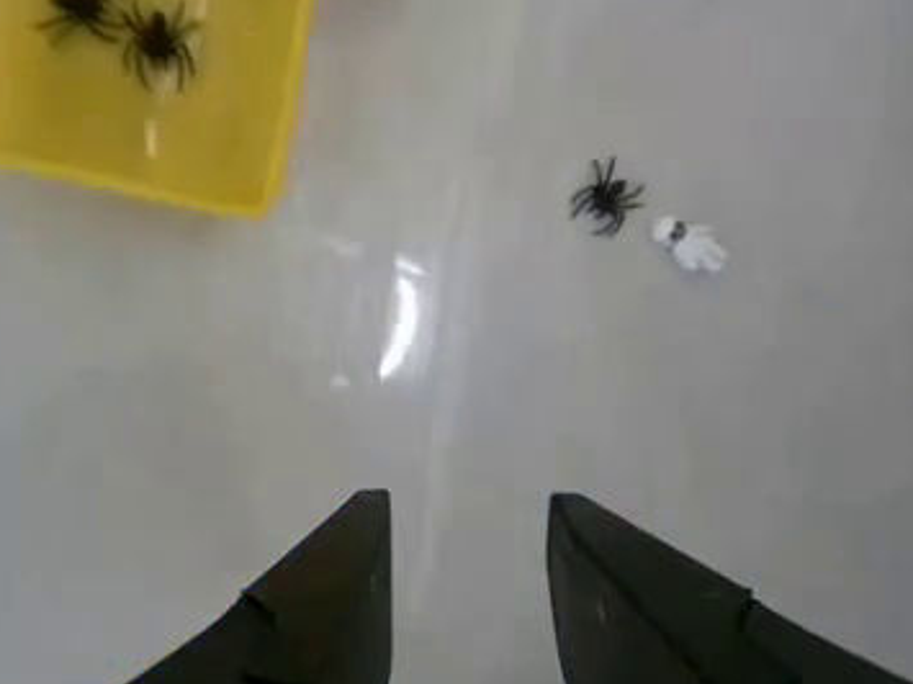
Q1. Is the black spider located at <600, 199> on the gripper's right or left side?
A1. Right.

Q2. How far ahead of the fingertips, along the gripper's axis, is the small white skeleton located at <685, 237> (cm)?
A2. 26 centimetres.

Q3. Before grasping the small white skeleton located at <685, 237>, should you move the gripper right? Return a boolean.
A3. True

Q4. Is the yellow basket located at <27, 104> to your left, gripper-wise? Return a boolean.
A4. True

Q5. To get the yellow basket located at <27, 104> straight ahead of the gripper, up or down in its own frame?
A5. Up.

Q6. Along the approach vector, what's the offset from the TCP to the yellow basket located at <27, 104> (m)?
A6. 0.21 metres.

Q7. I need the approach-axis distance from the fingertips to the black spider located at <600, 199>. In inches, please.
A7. 10 inches.

